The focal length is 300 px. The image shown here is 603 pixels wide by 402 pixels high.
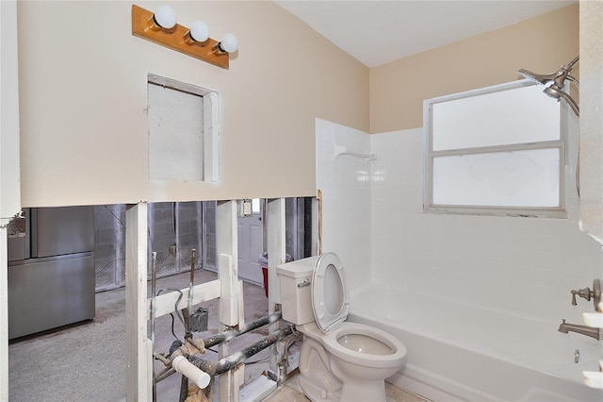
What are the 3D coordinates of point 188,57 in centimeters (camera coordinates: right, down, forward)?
(-55, -70, 144)

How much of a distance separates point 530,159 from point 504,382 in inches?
57.7

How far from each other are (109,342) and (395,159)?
2959 millimetres

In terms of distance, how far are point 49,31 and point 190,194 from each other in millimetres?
779

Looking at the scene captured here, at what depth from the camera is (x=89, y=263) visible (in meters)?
2.90

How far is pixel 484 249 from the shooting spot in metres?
2.25

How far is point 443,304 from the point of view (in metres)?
2.38

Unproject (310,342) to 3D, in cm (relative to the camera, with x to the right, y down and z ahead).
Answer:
(6, 93, 197)

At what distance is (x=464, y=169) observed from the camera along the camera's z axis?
2400 millimetres

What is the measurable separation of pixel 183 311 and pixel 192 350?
0.20m

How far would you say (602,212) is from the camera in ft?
1.72

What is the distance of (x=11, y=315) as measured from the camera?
8.14 feet

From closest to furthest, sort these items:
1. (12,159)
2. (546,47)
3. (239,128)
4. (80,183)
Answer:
(12,159)
(80,183)
(239,128)
(546,47)

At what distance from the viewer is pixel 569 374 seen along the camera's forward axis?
57.0 inches

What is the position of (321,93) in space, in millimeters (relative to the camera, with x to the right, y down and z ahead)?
(155, -820, 2271)

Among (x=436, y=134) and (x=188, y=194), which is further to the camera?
(x=436, y=134)

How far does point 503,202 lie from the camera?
87.0 inches

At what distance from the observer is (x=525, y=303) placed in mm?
2088

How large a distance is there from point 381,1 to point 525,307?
227 centimetres

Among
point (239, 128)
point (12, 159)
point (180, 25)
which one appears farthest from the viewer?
point (239, 128)

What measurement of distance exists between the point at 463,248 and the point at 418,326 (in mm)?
711

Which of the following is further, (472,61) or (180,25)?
(472,61)

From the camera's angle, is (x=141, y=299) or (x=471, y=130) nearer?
(x=141, y=299)
